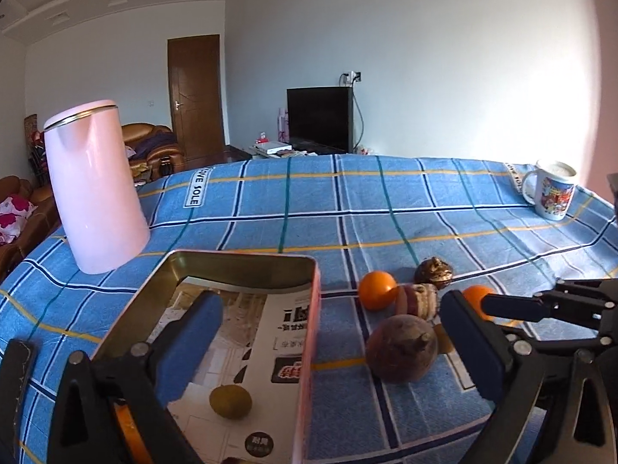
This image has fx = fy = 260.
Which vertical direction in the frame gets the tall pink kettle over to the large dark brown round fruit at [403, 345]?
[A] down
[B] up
[A]
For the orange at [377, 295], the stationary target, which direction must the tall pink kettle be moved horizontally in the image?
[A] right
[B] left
[A]
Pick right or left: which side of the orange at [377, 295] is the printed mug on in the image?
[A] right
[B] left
[A]
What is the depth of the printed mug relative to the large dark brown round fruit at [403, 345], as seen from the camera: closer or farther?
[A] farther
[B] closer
[A]
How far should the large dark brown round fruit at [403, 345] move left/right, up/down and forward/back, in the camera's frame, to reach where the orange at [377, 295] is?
Left: 0.005m, up: 0.012m, forward: 0.072m.
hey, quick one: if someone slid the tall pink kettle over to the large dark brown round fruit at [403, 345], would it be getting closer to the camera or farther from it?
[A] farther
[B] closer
[B]
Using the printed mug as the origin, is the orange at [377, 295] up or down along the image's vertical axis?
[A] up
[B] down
[B]
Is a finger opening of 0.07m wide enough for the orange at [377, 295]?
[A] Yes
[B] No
[A]
